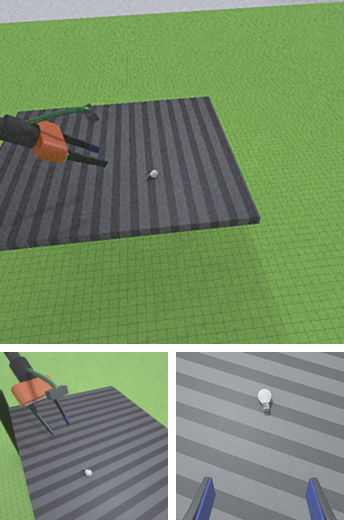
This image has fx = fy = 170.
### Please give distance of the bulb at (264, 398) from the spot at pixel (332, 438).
12.8 cm.

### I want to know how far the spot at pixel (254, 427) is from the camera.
27.5 cm.

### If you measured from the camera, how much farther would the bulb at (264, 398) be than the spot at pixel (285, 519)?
3.8 cm.

